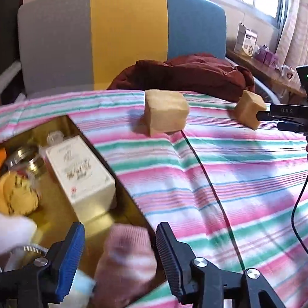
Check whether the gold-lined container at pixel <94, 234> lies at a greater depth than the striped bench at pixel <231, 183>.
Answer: No.
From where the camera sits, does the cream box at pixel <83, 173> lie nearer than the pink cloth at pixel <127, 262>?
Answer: No.
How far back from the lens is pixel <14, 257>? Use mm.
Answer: I'd say 132 mm.
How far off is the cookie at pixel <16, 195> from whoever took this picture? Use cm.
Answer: Its depth is about 16.0 cm.
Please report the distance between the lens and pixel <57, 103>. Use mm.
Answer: Looks like 388 mm.
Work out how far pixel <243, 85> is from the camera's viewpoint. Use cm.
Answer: Roughly 45.5 cm from the viewpoint.
